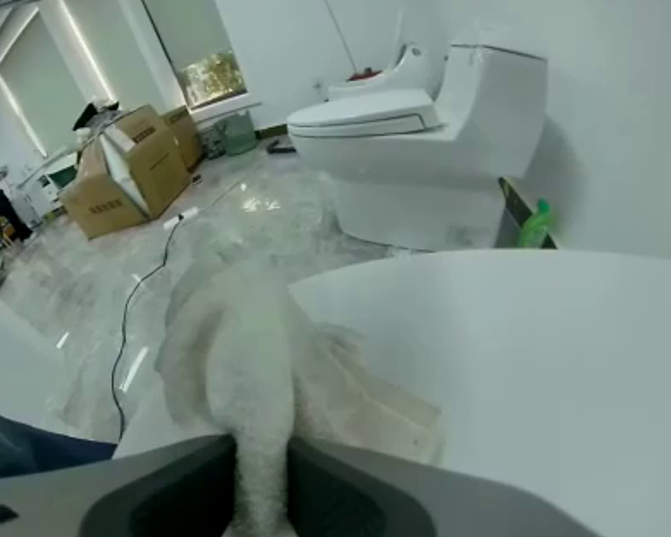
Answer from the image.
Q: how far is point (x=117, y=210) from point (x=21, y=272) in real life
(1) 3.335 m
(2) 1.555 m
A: (2) 1.555 m
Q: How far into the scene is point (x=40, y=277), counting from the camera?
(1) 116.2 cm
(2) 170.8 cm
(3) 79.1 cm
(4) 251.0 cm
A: (1) 116.2 cm
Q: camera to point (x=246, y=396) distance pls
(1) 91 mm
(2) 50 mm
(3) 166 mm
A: (1) 91 mm
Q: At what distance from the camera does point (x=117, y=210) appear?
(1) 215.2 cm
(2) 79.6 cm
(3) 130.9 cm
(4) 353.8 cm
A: (3) 130.9 cm
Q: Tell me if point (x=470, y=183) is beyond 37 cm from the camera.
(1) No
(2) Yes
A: (2) Yes
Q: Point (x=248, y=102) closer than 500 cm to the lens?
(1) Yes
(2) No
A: (1) Yes
